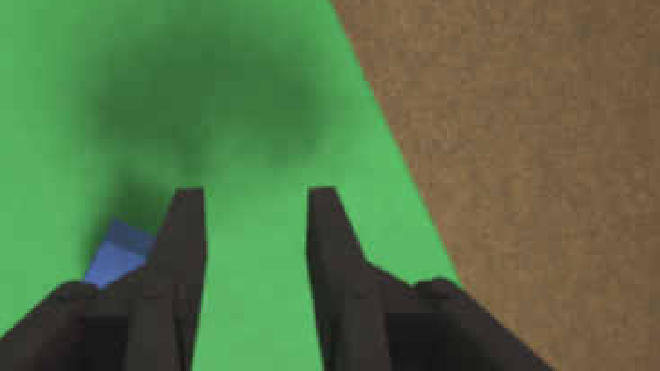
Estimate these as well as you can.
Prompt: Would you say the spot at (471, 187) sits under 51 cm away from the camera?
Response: no

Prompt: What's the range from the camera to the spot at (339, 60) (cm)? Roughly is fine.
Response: 15 cm

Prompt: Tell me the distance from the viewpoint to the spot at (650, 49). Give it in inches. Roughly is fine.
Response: 45 in

